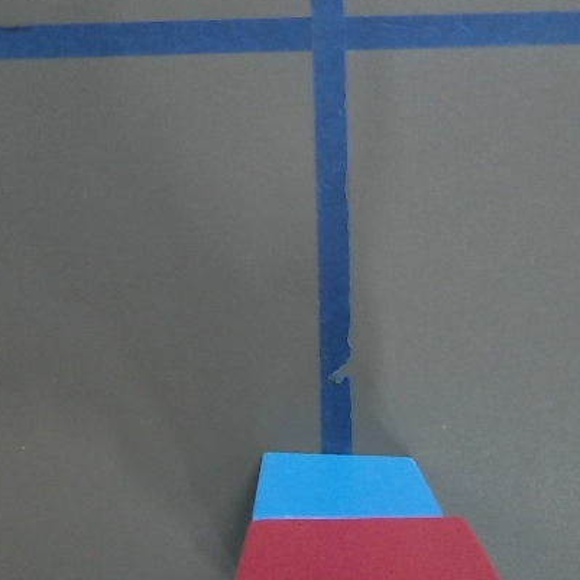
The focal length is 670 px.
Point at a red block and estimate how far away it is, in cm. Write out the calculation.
Pixel: (369, 572)
Edge pixels: (239, 572), (495, 572)
Size in pixels = 495 - 239 = 256 px
Actual size ≈ 5.0 cm
Depth = focal length · actual size / size in pixels = 670 · 5.0 / 256 = 13.1 cm
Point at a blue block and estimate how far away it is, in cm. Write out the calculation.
Pixel: (395, 488)
Edge pixels: (257, 486), (425, 484)
Size in pixels = √((425 - 257)² + (486 - 484)²) = 168 px
Actual size ≈ 4.7 cm
Depth = focal length · actual size / size in pixels = 670 · 4.7 / 168 = 18.7 cm
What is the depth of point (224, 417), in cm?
21.2
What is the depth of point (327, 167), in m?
0.206
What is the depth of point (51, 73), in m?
0.204
